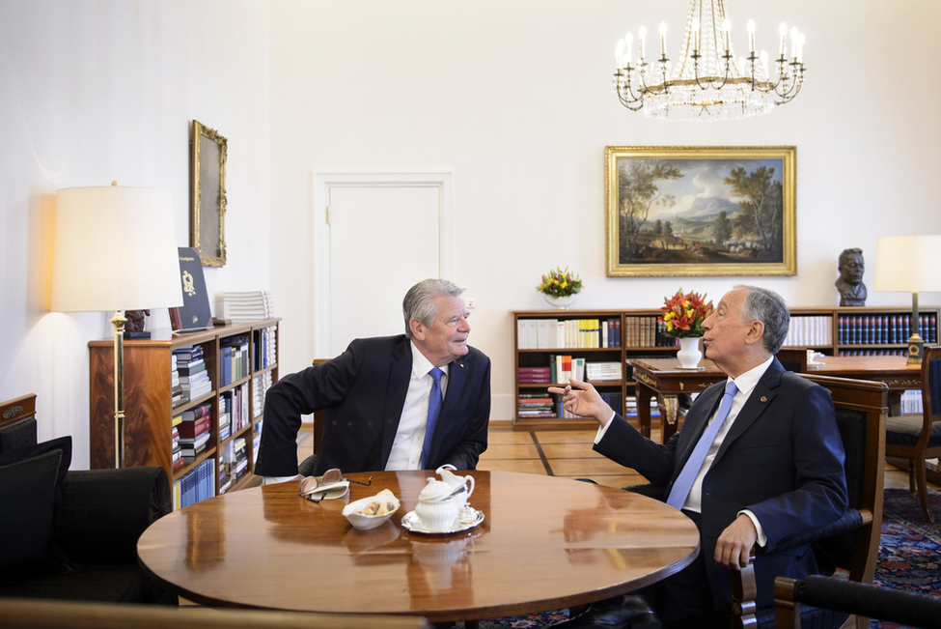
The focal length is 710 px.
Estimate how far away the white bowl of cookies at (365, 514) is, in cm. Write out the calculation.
Opposite edges: (347, 520), (399, 500)
Real span ≈ 12.5 cm
Span in the image = sqrt((399 - 347)^2 + (520 - 500)^2) = 56 px
Depth = focal length * real span / span in the image = 710 * 12.5 / 56 = 158.5 cm
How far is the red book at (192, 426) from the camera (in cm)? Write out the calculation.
Opposite edges: (178, 431), (211, 423)
Real span ≈ 17.8 cm
Span in the image = sqrt((211 - 178)^2 + (431 - 423)^2) = 34 px
Depth = focal length * real span / span in the image = 710 * 17.8 / 34 = 371.7 cm
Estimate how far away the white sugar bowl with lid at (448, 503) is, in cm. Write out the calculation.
Opposite edges: (456, 475), (426, 528)
Real span ≈ 13.5 cm
Span in the image = sqrt((456 - 426)^2 + (528 - 475)^2) = 61 px
Depth = focal length * real span / span in the image = 710 * 13.5 / 61 = 157.1 cm
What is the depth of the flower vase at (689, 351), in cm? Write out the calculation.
Opposite edges: (689, 337), (689, 368)
Real span ≈ 19.4 cm
Span in the image = 368 - 337 = 31 px
Depth = focal length * real span / span in the image = 710 * 19.4 / 31 = 444.3 cm
